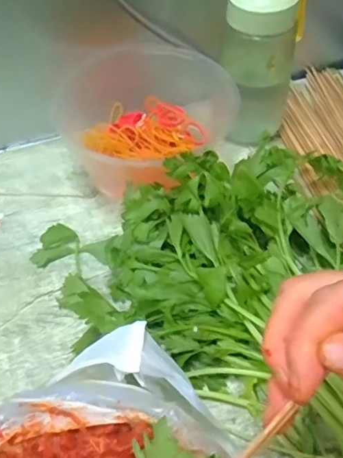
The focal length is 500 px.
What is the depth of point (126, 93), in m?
0.448
